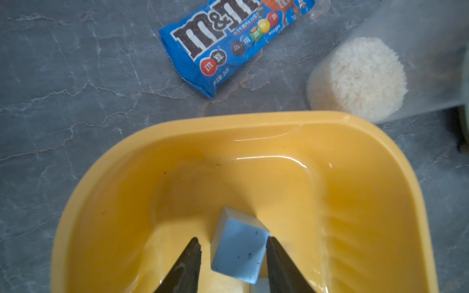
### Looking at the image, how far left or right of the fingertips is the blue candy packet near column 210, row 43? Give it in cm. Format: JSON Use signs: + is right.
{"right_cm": -1.7}

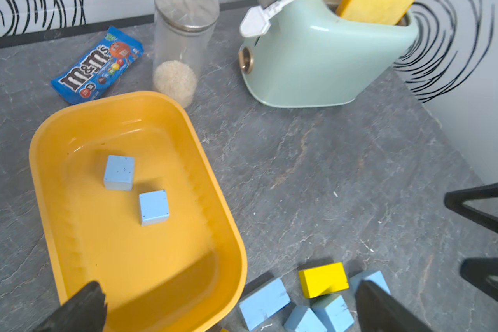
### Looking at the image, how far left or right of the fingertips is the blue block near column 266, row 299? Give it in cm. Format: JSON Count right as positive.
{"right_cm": 4.4}

